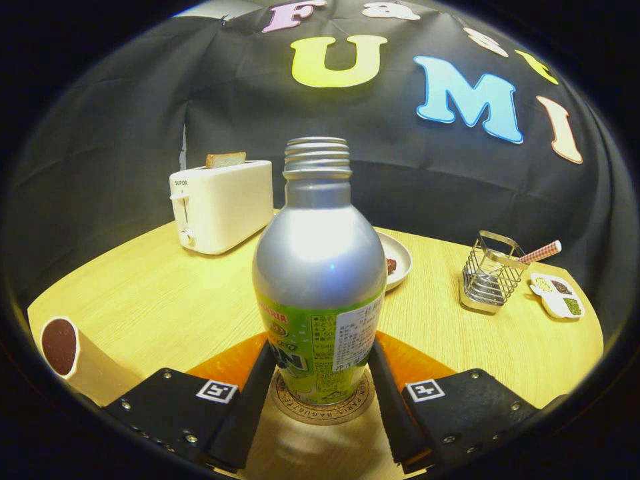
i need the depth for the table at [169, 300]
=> approx. 0.251 m
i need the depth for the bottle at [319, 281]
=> approx. 0.076 m
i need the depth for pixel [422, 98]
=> approx. 0.396 m
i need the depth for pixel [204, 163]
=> approx. 0.769 m
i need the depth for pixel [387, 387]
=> approx. 0.074 m
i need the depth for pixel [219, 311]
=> approx. 0.240 m
